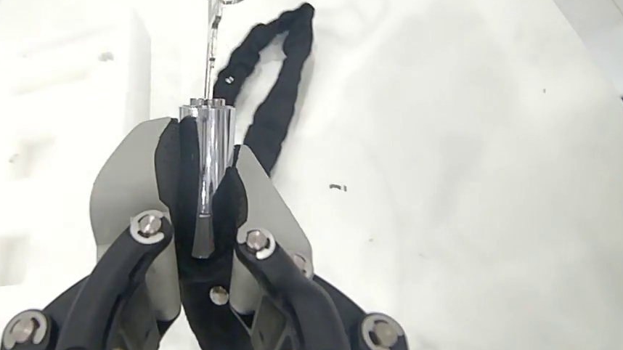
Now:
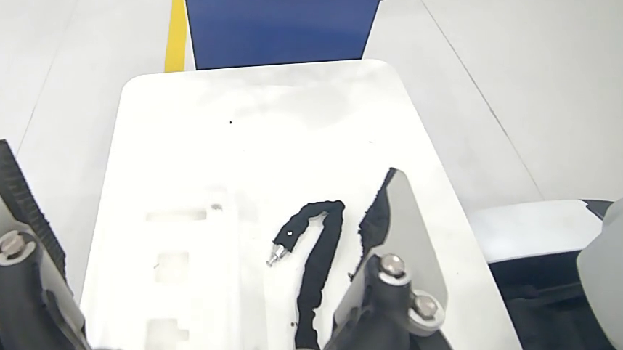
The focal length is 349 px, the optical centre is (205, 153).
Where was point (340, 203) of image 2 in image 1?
[308, 7]
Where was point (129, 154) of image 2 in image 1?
[13, 25]
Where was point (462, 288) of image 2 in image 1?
[552, 115]
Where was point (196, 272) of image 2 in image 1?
[68, 157]
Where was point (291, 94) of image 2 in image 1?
out of view
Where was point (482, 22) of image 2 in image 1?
out of view
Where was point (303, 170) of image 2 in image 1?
out of view
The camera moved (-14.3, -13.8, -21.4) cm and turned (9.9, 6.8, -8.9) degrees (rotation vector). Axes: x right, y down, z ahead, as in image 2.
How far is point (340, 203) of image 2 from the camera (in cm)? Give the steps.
Match in image 1: (308, 7)
Lens distortion: small
Without the rotation = (308, 7) rotated by (-9.9, -6.8, 8.9) degrees = (275, 90)
Shift in y = 90 − 203 = -113 px
Pixels from centre = 90 − 153 = -63 px
Depth = (focal length × move down − pixels from centre × move ahead) ÷ shift = (349 × (-13.8) − (-63) × (-21.4)) ÷ (-113) = (-4816.2 − 1348.2) ÷ (-113) = -6164.4 ÷ (-113) = 54.6 cm
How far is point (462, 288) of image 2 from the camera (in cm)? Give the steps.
Match in image 1: (552, 115)
Lens distortion: too large to triangulate
Depth ≈ 46.9 cm
